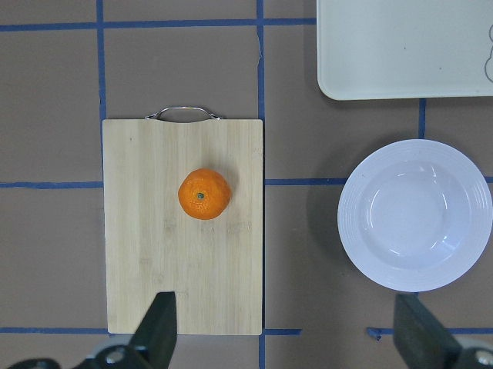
Input: Would someone be mistaken to describe the orange @ (204, 192) as bigger than the bamboo cutting board @ (162, 249)?
Output: Yes.
Input: Does the orange @ (204, 192) need a bigger clear spot on the shelf than the bamboo cutting board @ (162, 249) before the robot sets it down?
Output: No.
